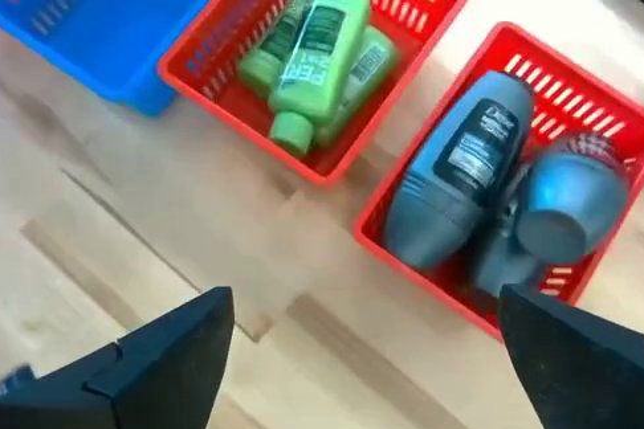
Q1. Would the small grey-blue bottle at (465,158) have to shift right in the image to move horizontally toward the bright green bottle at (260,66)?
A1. no

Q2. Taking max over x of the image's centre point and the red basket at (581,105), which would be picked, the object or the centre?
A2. the object

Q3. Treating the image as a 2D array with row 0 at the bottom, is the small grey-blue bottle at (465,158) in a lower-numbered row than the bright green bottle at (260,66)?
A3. yes

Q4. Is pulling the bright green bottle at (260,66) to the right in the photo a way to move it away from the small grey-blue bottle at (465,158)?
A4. no

